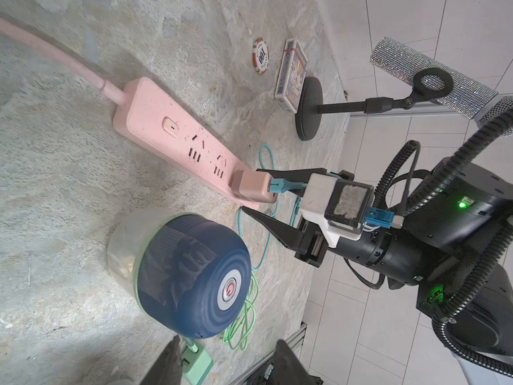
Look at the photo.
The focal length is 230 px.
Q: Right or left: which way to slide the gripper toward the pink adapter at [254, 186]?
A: right
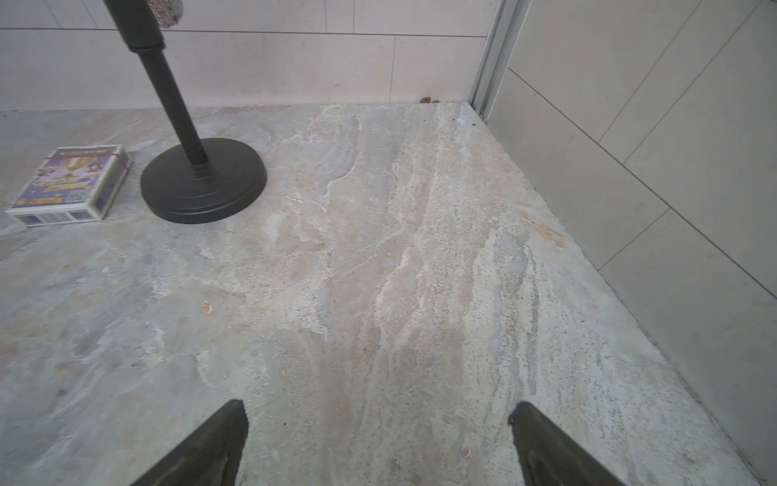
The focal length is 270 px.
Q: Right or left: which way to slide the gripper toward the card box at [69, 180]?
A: left
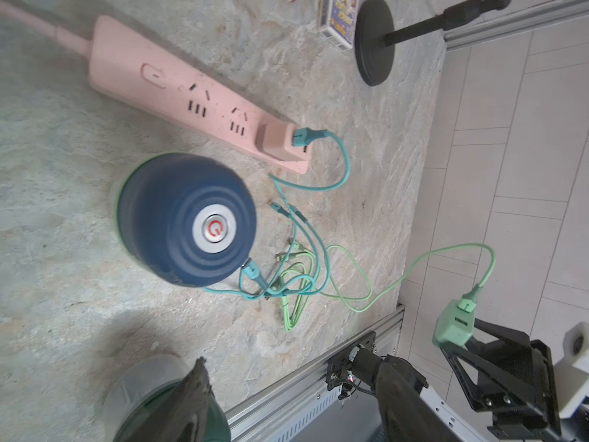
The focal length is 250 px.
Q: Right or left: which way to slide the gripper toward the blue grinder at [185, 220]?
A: left
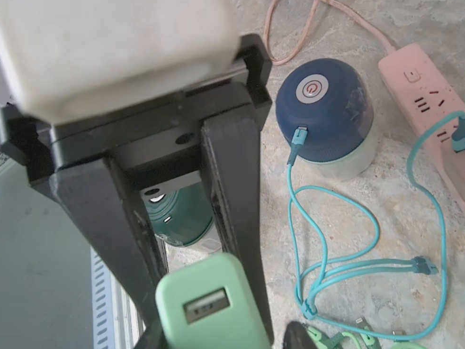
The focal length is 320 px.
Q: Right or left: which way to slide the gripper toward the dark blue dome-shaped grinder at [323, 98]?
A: right
